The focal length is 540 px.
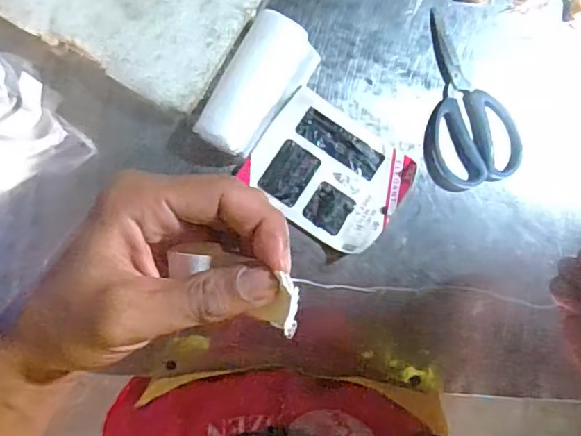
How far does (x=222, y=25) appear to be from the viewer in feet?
1.745

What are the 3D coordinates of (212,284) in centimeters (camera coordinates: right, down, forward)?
(-3.2, 2.7, 22.6)

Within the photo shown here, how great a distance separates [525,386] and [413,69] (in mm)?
353

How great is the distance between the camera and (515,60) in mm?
560

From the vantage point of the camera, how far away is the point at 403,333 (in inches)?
22.37

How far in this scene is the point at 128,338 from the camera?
22.0 centimetres

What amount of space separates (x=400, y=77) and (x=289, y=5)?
13.8 cm

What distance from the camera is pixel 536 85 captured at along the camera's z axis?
1.851ft

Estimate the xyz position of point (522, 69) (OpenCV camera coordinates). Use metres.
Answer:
(0.255, -0.163, 0.562)

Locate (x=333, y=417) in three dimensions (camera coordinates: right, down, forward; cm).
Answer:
(3.6, 15.9, 43.2)

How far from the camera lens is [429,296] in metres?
0.560

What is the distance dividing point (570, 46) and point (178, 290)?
52.9 cm

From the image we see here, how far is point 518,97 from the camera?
0.566 metres

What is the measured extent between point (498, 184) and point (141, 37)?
1.270ft

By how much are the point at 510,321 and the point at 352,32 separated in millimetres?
344

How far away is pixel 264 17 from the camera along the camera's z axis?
531 millimetres

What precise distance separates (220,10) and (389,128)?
204 mm

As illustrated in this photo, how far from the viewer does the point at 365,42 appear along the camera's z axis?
541 mm
